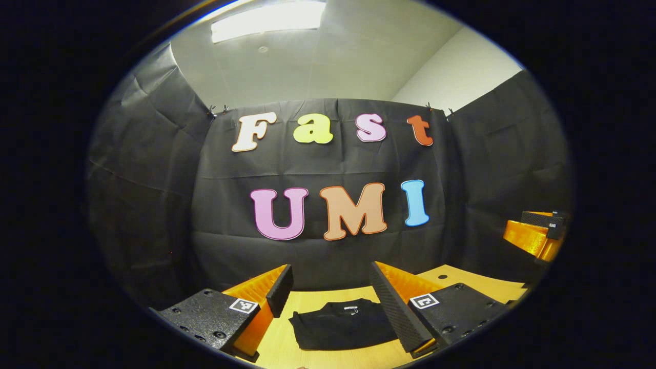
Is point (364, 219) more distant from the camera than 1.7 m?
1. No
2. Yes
1
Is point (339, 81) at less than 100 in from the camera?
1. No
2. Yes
2
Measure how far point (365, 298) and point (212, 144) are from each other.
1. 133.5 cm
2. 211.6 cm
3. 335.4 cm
1
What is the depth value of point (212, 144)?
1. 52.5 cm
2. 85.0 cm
2
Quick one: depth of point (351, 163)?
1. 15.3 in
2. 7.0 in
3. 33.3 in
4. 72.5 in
3
